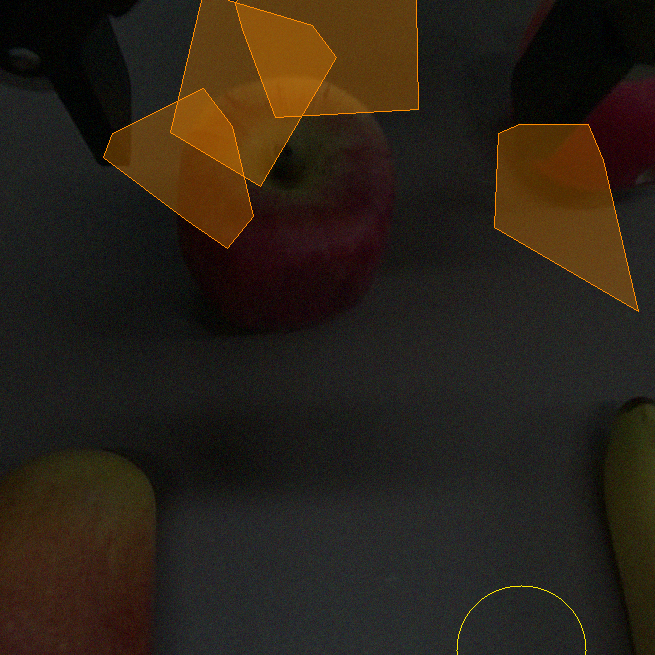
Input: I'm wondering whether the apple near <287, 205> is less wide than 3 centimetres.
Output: no
